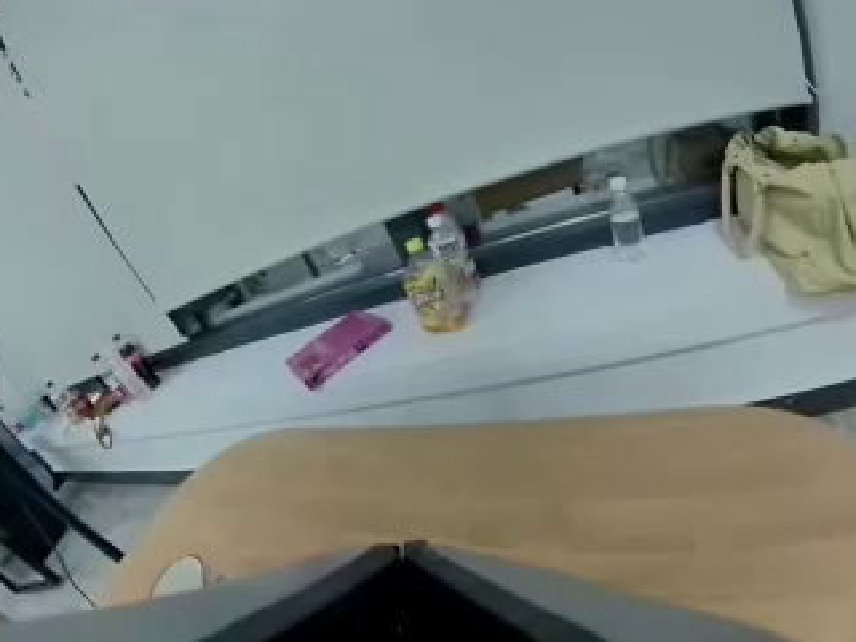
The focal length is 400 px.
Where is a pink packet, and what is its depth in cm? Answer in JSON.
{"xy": [357, 333], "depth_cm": 96.2}
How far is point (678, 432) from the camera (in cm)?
36.5
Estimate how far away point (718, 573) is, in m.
0.248
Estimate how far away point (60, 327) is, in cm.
137.7
